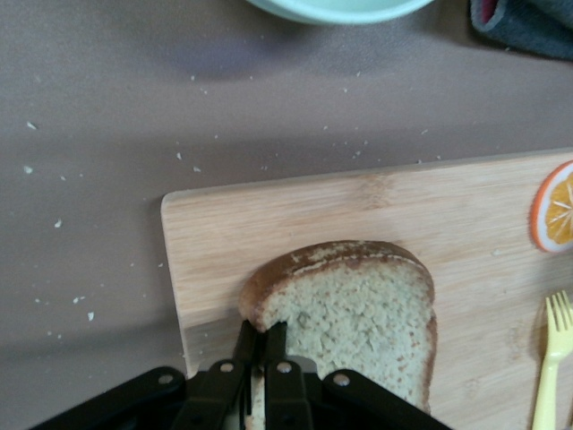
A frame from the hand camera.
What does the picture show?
A black gripper is over a slice of bread on a wooden board, with an orange slice and a yellow fork to the right, and a pale green dish and dark cloth at the top of a crumb-strewn grey surface.
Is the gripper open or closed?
The gripper looks closed or nearly closed, with its fingers close together at the bread.
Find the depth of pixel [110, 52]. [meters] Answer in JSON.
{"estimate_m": 0.132}
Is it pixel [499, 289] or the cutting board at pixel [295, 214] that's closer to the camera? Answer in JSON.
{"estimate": "cutting board at pixel [295, 214]"}
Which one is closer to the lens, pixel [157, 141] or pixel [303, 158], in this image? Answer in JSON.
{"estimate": "pixel [157, 141]"}
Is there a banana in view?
No, there is no banana in view.
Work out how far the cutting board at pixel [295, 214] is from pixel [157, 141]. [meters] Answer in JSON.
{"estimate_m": 0.067}
